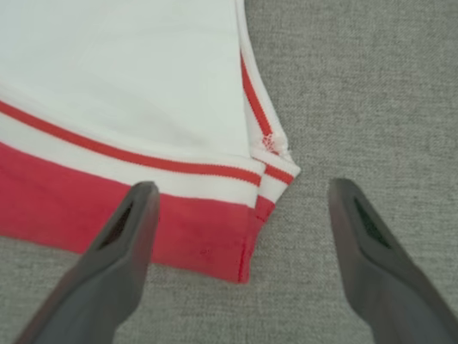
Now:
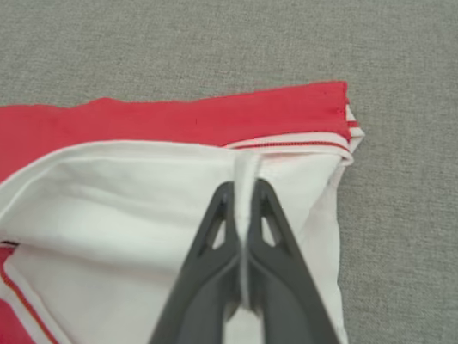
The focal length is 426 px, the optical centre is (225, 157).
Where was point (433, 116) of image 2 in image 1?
out of view
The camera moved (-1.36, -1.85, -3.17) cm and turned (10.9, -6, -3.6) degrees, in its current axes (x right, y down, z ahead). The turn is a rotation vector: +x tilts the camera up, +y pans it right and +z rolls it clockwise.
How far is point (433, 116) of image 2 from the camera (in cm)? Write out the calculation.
In image 1: out of view, so can't triangulate
Estimated depth ≈ 21.9 cm
